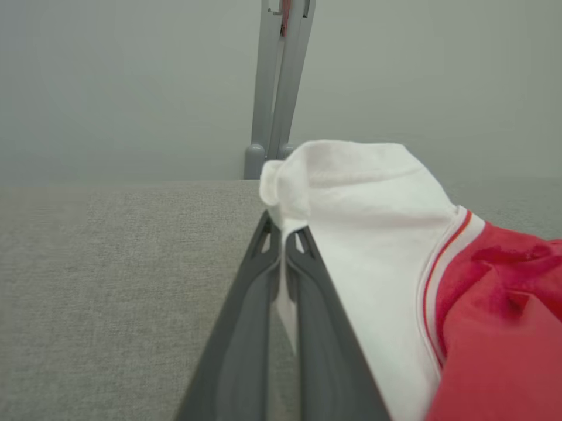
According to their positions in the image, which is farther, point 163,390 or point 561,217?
point 561,217

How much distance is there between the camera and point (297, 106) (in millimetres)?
514

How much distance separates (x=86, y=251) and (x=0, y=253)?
5.5 cm

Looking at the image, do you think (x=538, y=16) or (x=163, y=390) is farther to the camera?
(x=538, y=16)

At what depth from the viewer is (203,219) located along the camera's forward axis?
0.759 ft

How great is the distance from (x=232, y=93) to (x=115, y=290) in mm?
393

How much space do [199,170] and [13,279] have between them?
0.420 metres

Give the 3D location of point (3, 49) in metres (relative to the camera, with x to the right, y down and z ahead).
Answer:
(-0.401, -0.233, 0.376)

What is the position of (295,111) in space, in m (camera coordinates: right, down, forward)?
(0.026, -0.182, 0.520)

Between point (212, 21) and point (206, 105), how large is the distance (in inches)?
5.06

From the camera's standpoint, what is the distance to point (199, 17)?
15.53 inches

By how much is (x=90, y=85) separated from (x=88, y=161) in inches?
5.80

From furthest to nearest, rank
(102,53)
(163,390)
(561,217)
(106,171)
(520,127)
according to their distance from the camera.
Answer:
(520,127), (106,171), (102,53), (561,217), (163,390)

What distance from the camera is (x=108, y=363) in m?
0.144

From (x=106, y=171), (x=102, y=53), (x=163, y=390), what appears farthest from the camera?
(x=106, y=171)

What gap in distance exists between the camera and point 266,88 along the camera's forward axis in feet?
1.578

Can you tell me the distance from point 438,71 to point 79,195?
0.577 m

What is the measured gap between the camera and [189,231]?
0.218 meters

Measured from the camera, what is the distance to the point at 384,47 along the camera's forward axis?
463 millimetres

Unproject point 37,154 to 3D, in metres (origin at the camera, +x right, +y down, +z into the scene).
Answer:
(-0.442, -0.101, 0.493)

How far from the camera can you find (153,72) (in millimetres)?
434

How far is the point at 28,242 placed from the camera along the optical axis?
190mm

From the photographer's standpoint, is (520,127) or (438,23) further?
(520,127)
